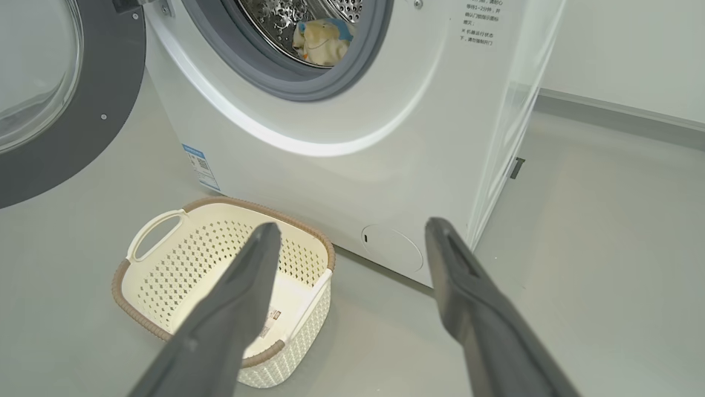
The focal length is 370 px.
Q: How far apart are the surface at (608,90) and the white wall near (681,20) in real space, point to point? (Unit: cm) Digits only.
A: 19.2
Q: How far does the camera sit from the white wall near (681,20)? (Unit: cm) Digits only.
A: 70.3
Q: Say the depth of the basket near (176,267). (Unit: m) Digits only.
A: 0.612
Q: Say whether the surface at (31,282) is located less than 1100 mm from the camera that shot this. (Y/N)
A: Y
